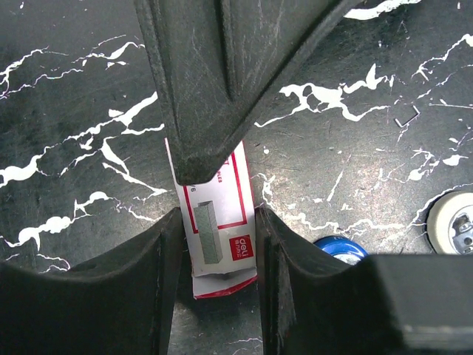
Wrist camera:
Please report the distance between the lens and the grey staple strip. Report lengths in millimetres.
138
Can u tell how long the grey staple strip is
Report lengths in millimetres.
31
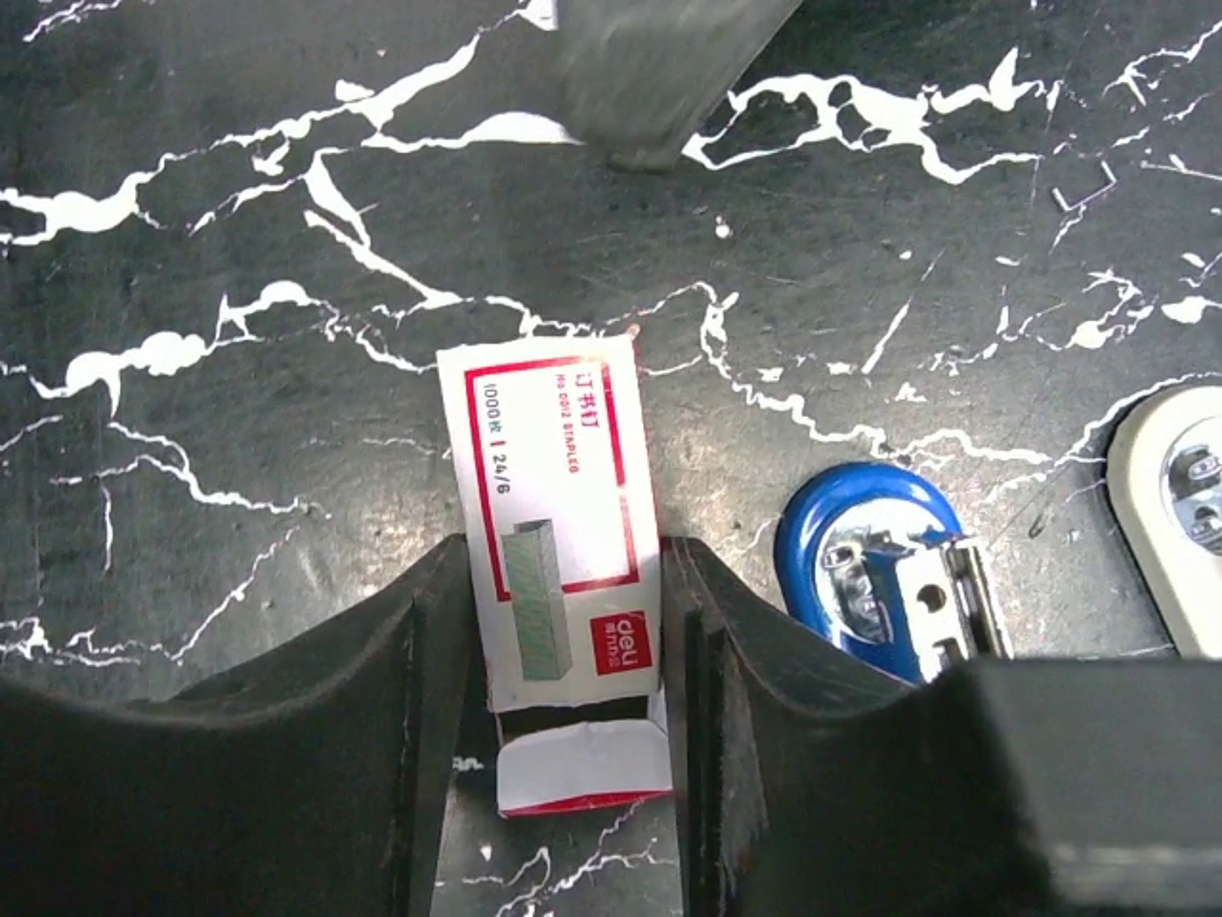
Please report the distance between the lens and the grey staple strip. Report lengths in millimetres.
139
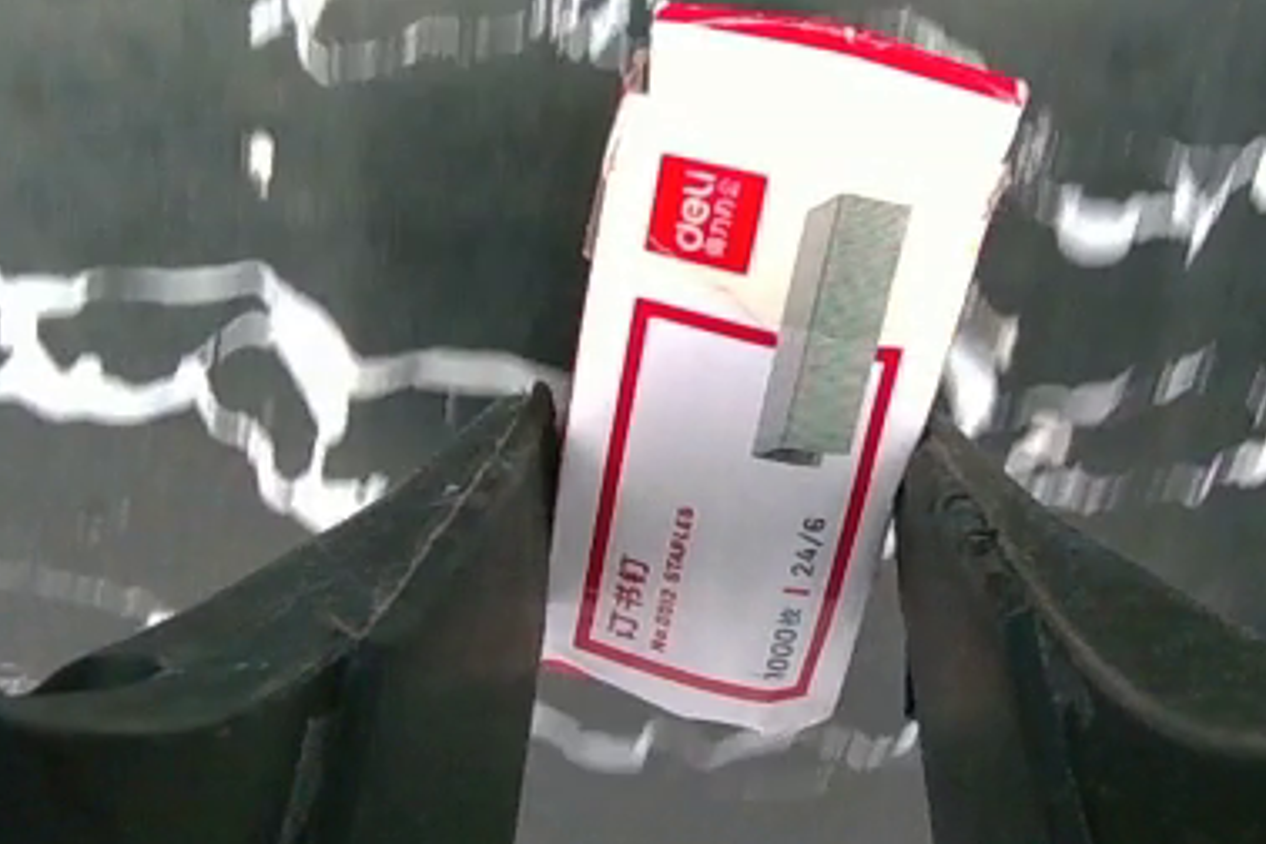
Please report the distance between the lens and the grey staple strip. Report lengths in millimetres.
124
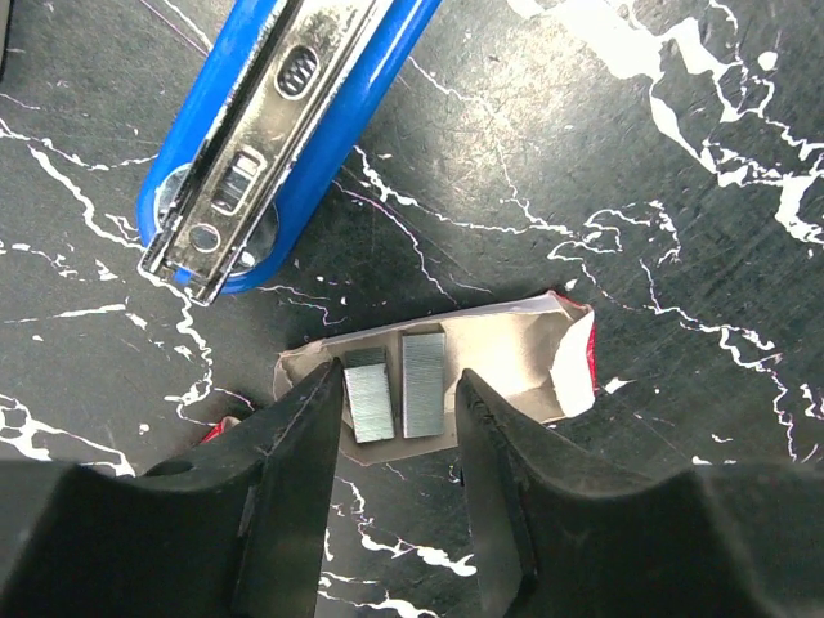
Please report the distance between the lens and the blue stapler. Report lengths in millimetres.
92
